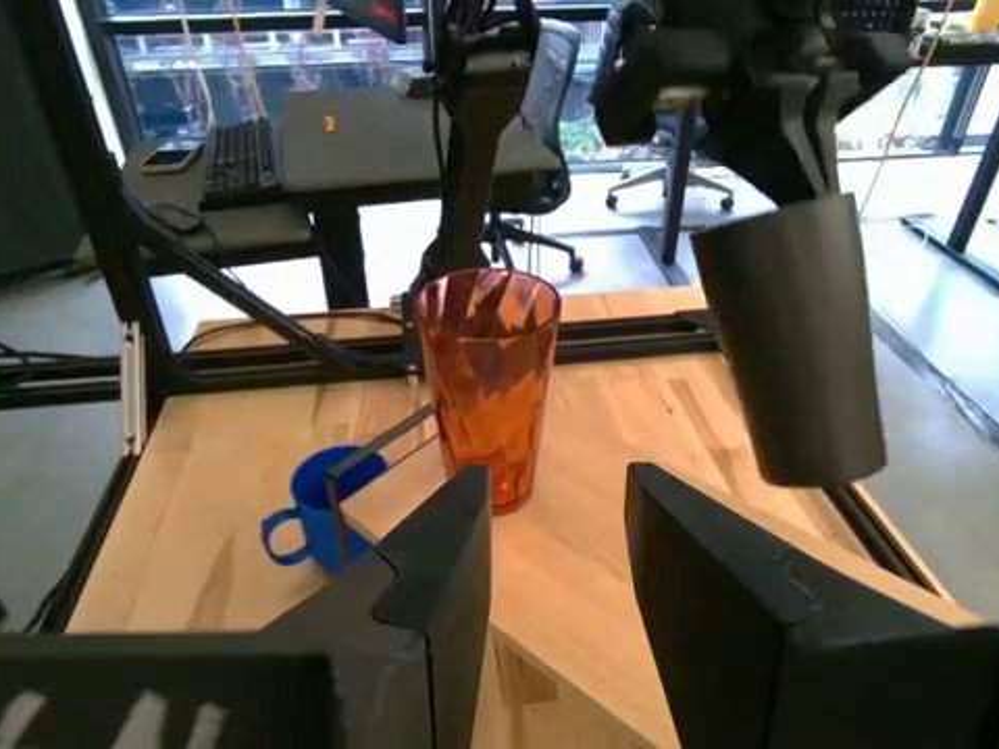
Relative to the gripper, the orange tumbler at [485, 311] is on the left.
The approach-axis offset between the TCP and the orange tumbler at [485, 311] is 0.346 meters.
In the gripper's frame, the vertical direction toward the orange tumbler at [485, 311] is down.
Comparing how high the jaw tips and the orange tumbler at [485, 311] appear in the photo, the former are lower.
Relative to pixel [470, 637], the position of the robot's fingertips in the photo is higher.
